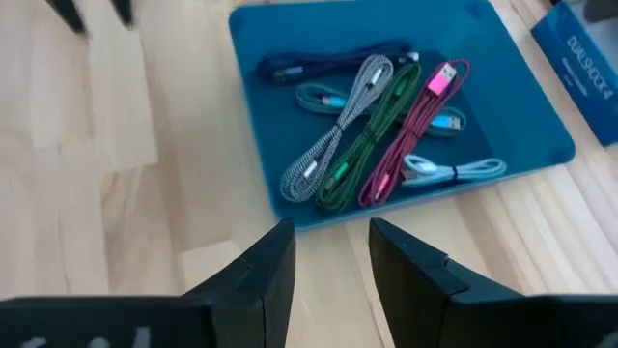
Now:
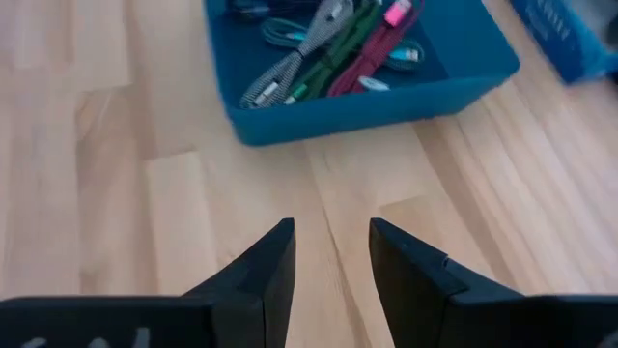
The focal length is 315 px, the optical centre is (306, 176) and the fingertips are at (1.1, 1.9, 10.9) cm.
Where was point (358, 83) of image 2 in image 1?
[402, 162]
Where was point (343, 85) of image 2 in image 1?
[387, 163]
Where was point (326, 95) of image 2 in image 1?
[370, 175]
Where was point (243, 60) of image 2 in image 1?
[278, 130]
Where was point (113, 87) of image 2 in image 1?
[141, 165]
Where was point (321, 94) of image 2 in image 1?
[362, 173]
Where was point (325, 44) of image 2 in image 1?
[366, 114]
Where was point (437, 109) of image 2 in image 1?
[481, 184]
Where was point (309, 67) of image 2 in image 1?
[350, 142]
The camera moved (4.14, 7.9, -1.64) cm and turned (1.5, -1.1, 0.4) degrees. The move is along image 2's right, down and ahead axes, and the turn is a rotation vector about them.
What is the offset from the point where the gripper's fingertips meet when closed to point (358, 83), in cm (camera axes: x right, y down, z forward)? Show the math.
Match in image 1: (402, 162)
Lens distortion: small
Corrected for the turn = (402, 162) rotated by (-1.5, 1.1, -0.4) degrees = (408, 170)
Parallax in y = 170 - 83 = 87 px
Pixels from centre = 170 - 176 = -6 px
Depth = (focal length * move down - pixels from centre * move ahead) / parallax = (315 * 7.9 - (-6) * (-1.64)) / 87 = (2488.5 - 9.84) / 87 = 2478.66 / 87 = 28.5 cm
Right of the camera = (x - centre x) * depth / focal length = (358 - 306) * 28.5 / 315 = 4.7 cm
Down from the camera = (y - centre y) * depth / focal length = (83 - 176) * 28.5 / 315 = -8.4 cm
Offset = (right, down, depth) - fingertips = (4.7, -8.4, 28.5) - (1.1, 1.9, 10.9) = (3.6, -10.3, 17.6) cm
Between the fingers? no
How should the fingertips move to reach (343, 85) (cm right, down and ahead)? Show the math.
Match in image 1: (387, 163)
Lens distortion: small
Corrected for the turn = (387, 163) rotated by (-1.5, 1.1, -0.4) degrees = (393, 171)
Parallax in y = 171 - 85 = 86 px
Pixels from centre = 171 - 176 = -5 px
Depth = (focal length * move down - pixels from centre * move ahead) / parallax = (315 * 7.9 - (-5) * (-1.64)) / 86 = (2488.5 - 8.2) / 86 = 2480.3 / 86 = 28.8 cm
Right of the camera = (x - centre x) * depth / focal length = (343 - 306) * 28.8 / 315 = 3.4 cm
Down from the camera = (y - centre y) * depth / focal length = (85 - 176) * 28.8 / 315 = -8.3 cm
Offset = (right, down, depth) - fingertips = (3.4, -8.3, 28.8) - (1.1, 1.9, 10.9) = (2.3, -10.2, 17.9) cm
Between the fingers? no
